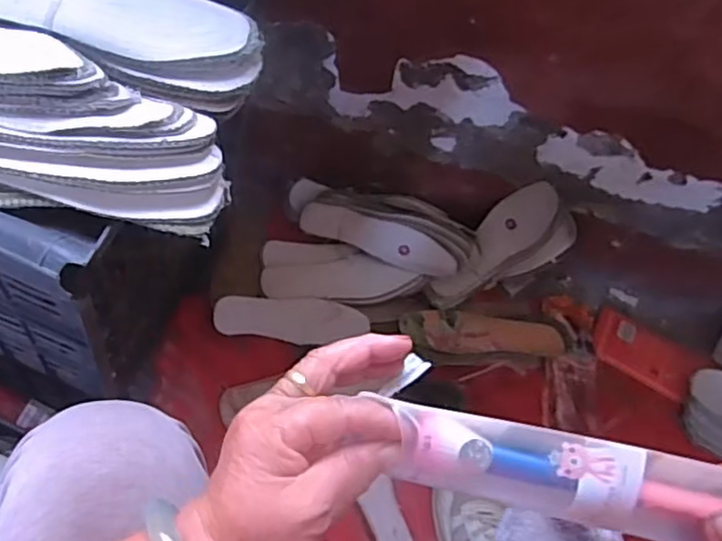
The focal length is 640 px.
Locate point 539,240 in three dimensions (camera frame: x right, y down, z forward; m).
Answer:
(0.224, -0.042, 0.933)

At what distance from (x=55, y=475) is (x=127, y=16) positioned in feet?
1.02

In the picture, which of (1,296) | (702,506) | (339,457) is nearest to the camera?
(339,457)

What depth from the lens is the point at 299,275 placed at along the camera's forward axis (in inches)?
36.78

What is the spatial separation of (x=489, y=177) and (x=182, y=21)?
583 millimetres

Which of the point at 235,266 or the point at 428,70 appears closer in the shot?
the point at 428,70

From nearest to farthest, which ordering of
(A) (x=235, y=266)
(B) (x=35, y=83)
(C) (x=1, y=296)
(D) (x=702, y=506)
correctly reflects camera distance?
(D) (x=702, y=506) → (B) (x=35, y=83) → (C) (x=1, y=296) → (A) (x=235, y=266)

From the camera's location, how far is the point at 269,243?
0.94 metres

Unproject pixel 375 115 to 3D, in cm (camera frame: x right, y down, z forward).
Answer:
(1.1, -20.2, 84.8)

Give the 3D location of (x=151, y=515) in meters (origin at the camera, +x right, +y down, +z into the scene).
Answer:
(-0.101, 0.117, 0.295)

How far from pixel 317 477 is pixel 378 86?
0.60 metres

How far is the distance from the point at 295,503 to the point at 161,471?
118 millimetres

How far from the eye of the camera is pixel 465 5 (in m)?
0.70

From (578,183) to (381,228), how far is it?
25.4cm

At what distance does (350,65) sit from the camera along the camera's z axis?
77.7 centimetres

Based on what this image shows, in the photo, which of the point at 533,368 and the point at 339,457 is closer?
the point at 339,457

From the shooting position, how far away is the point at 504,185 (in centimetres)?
93.8

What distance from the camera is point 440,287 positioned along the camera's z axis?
964mm

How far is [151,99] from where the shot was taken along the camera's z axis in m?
0.43

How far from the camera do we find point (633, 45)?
71.6 centimetres

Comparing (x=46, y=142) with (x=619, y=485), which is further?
(x=46, y=142)

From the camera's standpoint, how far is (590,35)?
28.06 inches

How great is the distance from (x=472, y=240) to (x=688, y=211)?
0.26 m
